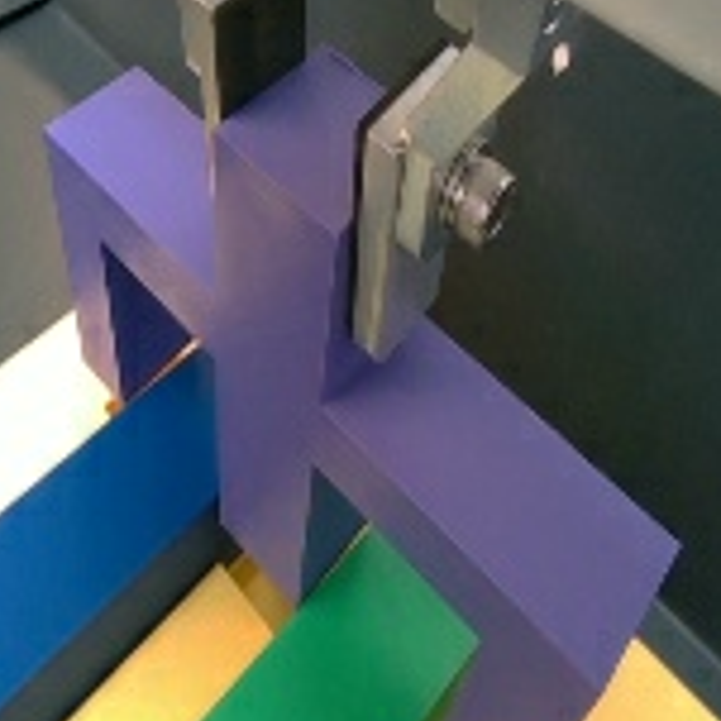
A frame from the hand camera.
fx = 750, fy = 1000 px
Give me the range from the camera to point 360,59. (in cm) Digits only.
32.9
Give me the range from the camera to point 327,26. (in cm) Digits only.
33.5
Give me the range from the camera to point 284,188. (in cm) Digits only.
12.4
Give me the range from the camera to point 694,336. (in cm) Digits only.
27.5
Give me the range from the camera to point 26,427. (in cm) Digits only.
24.1
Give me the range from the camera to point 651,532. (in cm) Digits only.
14.0
